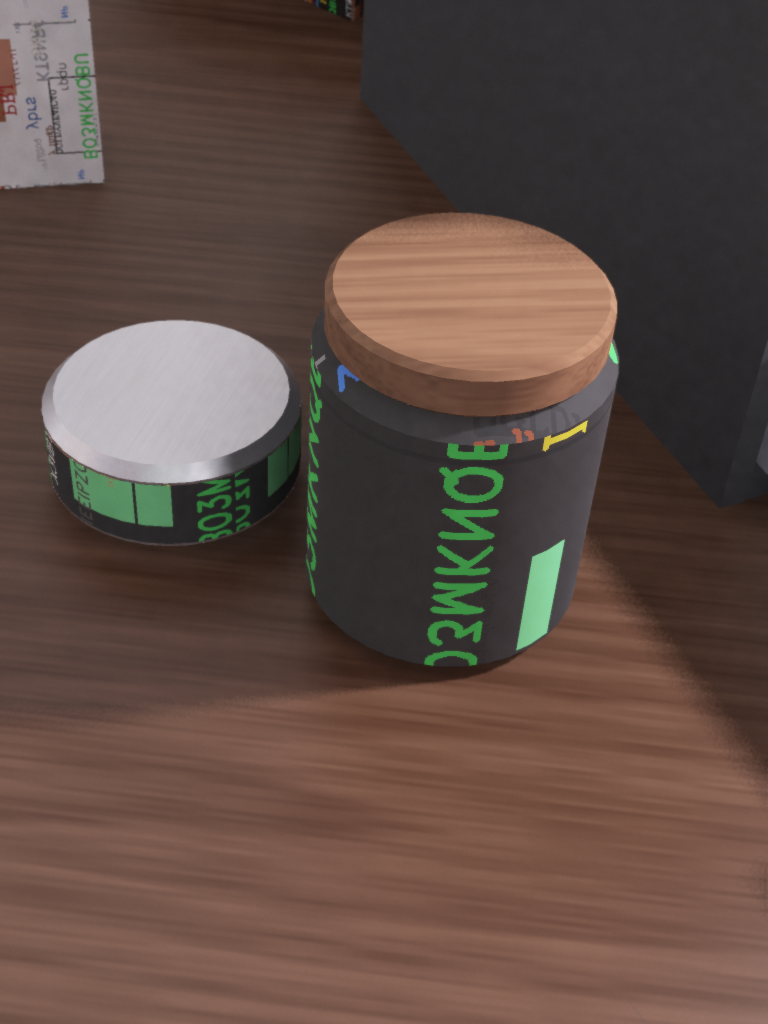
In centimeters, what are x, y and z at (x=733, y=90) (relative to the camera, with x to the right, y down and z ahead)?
(10.5, -12.7, 43.0)

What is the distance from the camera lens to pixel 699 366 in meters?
0.48

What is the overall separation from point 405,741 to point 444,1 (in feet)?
1.09

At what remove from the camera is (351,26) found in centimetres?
76.1

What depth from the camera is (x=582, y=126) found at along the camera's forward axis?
0.52m

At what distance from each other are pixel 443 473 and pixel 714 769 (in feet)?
0.40

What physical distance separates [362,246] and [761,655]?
17.7 cm

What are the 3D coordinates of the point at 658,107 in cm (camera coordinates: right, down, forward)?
(9.0, -13.3, 46.8)

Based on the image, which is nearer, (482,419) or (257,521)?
(482,419)

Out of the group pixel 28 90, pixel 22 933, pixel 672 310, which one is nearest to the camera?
pixel 22 933

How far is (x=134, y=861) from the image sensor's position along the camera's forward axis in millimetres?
377

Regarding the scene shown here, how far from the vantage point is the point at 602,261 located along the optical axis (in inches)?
20.65

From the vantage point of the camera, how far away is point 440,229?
15.93 inches

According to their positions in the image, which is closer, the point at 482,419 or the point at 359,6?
the point at 482,419

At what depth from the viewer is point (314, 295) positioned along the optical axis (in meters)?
0.57

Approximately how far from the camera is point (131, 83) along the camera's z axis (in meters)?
0.70

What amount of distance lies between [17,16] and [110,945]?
0.38m
